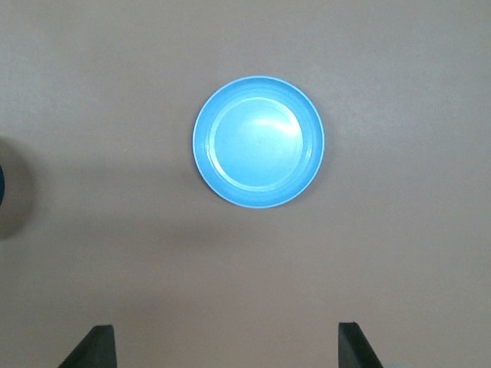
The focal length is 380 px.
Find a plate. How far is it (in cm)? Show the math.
Pixel: (260, 131)
Endpoints: (258, 76), (258, 207)
Size in pixels = 207 - 76 = 131 px
Actual size ≈ 19.8 cm
Distance = focal length * actual size / size in pixels = 380 * 19.8 / 131 = 57.4 cm
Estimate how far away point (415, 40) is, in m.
0.562
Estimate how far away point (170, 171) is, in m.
0.603
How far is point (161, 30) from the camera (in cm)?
57.1
